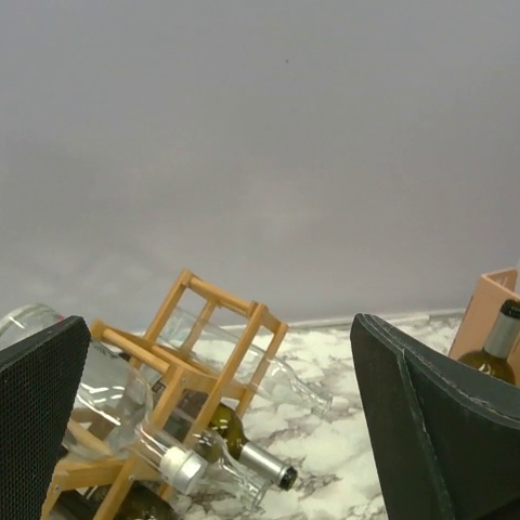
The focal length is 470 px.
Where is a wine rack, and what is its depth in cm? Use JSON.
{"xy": [111, 471], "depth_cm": 42.8}
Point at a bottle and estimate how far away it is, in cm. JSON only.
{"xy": [488, 360], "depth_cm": 57.0}
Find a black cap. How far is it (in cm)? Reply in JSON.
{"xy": [516, 309], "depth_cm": 53.8}
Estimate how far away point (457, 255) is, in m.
1.01
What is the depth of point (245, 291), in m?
0.91
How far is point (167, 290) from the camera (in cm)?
86.3
